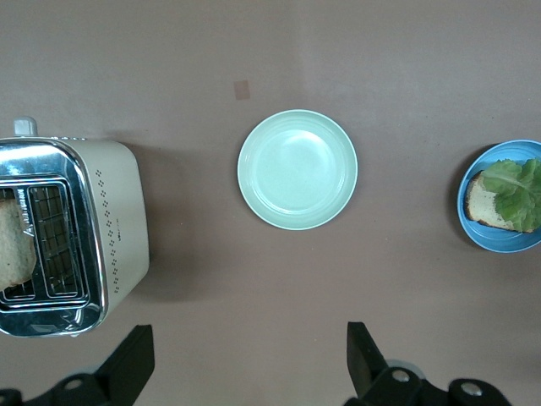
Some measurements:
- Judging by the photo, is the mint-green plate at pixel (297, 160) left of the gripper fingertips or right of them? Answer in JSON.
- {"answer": "right"}
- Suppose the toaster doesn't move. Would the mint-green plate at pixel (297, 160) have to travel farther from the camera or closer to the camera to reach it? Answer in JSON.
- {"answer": "closer"}
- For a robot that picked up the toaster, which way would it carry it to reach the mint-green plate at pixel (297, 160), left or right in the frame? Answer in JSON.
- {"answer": "right"}
